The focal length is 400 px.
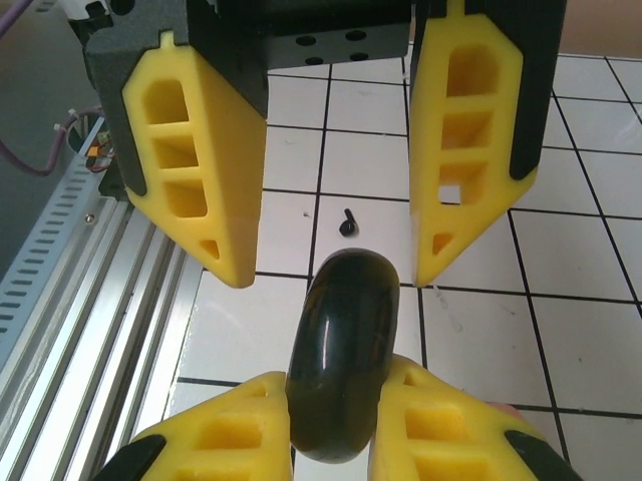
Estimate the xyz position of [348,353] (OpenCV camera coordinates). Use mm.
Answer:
(5, 20, 73)

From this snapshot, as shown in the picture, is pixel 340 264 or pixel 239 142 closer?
pixel 340 264

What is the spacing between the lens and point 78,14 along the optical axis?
1.020 feet

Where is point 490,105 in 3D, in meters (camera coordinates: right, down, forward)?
(0.036, -0.029, 0.083)

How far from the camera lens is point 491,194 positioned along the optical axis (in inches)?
3.53

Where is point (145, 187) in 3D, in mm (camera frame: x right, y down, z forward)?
(-44, -14, 99)

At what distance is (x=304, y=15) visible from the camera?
0.347 ft

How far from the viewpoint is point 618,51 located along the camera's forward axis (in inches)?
25.15

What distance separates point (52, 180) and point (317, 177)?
0.918 ft

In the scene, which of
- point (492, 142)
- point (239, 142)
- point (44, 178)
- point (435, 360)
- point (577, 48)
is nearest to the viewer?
point (492, 142)

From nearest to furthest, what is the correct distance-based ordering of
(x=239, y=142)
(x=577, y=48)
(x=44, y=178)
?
(x=239, y=142), (x=44, y=178), (x=577, y=48)

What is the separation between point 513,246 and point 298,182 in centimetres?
22.7

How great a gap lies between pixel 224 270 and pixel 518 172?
7.5 centimetres

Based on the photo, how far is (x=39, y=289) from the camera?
0.346 meters

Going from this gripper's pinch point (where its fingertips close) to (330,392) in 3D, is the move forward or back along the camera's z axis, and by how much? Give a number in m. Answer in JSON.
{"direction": "back", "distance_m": 0.021}

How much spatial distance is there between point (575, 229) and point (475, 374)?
199mm

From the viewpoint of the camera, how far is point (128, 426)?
29.0cm

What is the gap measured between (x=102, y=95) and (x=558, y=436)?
1.167ft

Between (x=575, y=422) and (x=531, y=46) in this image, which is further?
(x=575, y=422)

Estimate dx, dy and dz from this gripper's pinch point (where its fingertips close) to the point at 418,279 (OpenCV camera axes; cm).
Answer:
(2.3, -2.6, 0.8)

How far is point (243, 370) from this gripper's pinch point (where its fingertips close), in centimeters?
23.9

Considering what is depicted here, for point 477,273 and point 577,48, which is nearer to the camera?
point 477,273

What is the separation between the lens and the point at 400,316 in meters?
0.345

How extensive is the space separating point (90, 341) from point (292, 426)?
31.2 centimetres

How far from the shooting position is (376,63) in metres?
0.549

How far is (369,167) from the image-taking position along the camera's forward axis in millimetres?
440

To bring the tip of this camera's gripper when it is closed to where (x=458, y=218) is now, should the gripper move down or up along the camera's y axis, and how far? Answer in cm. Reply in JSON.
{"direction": "up", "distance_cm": 4.0}
